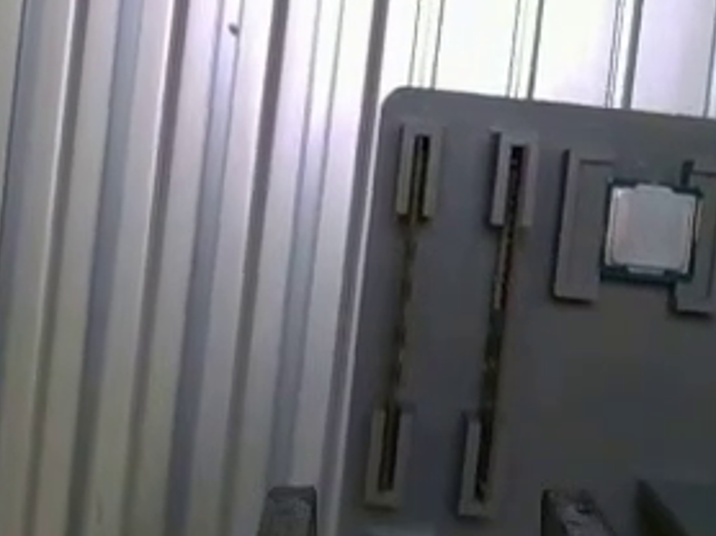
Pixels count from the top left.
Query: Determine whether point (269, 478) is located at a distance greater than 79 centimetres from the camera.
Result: Nope.
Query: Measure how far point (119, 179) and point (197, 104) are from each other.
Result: About 4.3 centimetres.
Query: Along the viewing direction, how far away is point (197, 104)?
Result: I'd estimate 40.3 centimetres.
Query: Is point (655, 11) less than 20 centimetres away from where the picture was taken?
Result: Nope.
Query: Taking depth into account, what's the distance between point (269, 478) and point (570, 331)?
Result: Approximately 13.4 centimetres.
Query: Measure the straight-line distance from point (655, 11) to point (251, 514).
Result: Roughly 25.7 centimetres.
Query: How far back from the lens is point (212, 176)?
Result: 40.7 centimetres or so.
